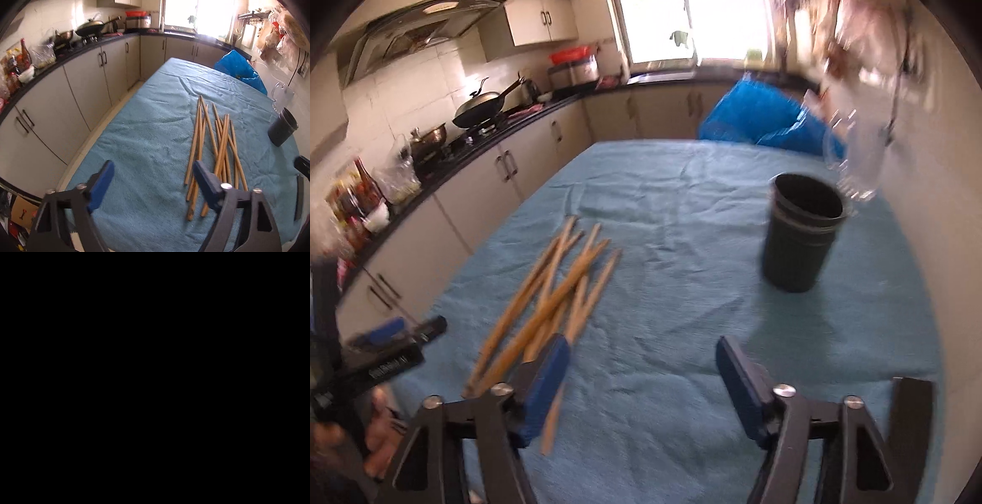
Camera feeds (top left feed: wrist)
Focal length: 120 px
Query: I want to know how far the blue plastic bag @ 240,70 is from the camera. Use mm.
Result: 619mm
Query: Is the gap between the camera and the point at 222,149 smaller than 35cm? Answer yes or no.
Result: yes
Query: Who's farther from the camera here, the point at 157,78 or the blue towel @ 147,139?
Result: the point at 157,78
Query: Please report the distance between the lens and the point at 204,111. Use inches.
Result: 11.2in
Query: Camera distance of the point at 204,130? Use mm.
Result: 241mm
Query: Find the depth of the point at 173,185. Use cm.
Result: 16.0cm
